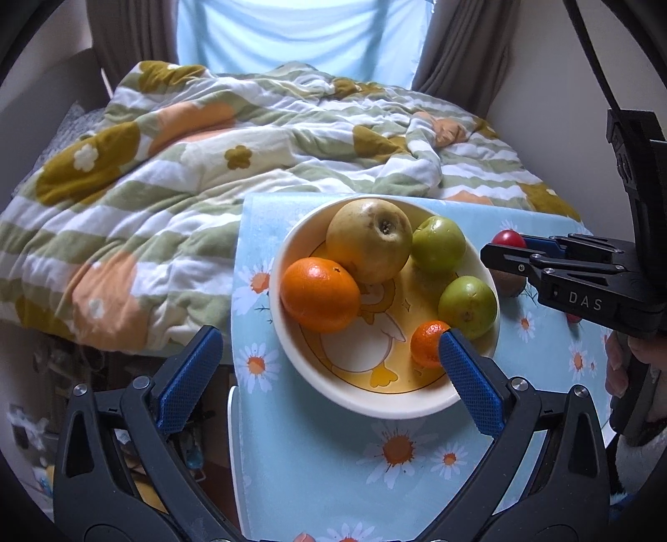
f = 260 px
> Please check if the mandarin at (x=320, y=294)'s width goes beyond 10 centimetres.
Nope.
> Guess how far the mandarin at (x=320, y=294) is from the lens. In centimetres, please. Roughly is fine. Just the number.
16
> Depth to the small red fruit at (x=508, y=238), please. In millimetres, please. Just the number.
170
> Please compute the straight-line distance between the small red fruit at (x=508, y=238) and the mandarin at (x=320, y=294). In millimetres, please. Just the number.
153
